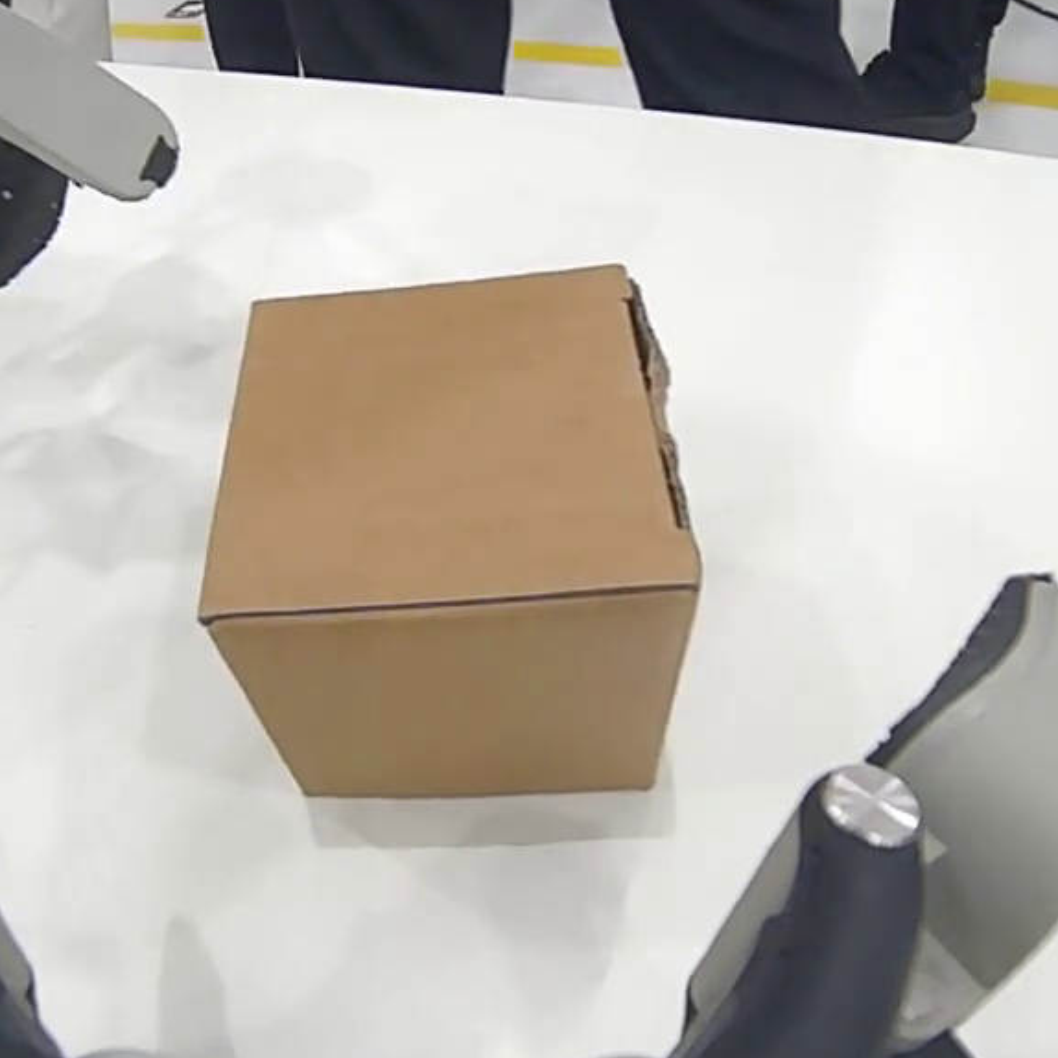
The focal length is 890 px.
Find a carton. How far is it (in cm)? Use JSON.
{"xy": [459, 526], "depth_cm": 15.0}
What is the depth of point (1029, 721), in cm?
7.5
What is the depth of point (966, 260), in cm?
29.3
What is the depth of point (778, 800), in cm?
19.6
